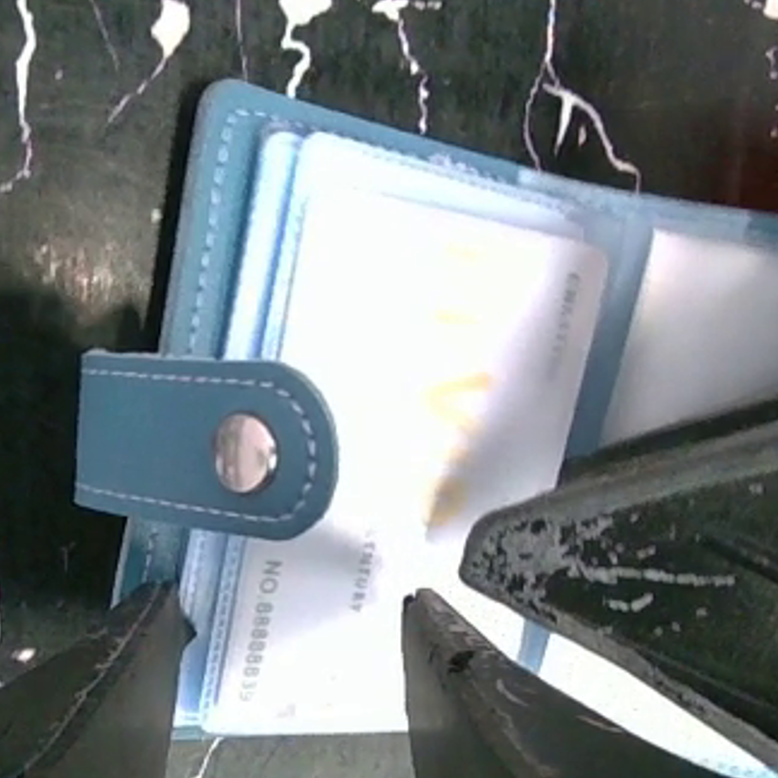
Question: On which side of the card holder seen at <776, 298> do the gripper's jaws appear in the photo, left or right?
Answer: left

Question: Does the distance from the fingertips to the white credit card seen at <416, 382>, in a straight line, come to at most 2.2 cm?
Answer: no

